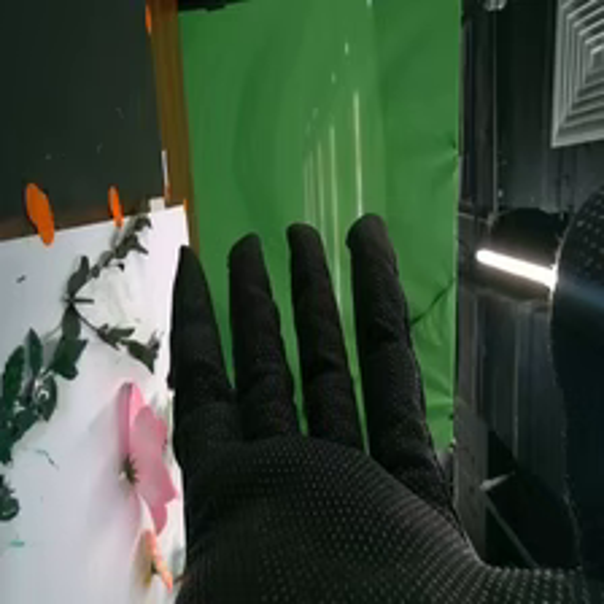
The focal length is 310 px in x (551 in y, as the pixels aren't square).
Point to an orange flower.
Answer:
(155, 559)

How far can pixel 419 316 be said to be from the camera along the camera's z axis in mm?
1072

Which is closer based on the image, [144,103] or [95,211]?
[95,211]

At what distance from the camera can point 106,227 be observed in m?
0.246

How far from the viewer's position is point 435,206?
1.029 meters

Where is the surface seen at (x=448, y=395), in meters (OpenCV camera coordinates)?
(0.518, 0.193, 1.092)

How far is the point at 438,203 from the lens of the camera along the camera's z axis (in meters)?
1.026

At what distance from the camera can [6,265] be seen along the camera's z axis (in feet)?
0.513

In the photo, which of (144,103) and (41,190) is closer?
(41,190)

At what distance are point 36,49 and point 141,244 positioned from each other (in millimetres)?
131

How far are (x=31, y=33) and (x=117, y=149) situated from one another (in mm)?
90

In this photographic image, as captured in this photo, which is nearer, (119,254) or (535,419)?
(119,254)

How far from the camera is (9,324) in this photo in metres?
0.157

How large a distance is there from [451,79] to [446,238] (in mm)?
288

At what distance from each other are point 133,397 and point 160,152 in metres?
0.195

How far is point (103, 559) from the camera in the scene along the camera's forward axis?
0.217m

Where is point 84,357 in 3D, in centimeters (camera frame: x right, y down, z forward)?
(-15.4, 2.3, 21.1)

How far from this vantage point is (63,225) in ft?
0.648

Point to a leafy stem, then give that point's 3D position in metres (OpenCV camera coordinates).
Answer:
[68,354], at (-0.153, 0.020, 0.196)

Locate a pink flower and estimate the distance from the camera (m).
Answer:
[141, 457], 0.241 m
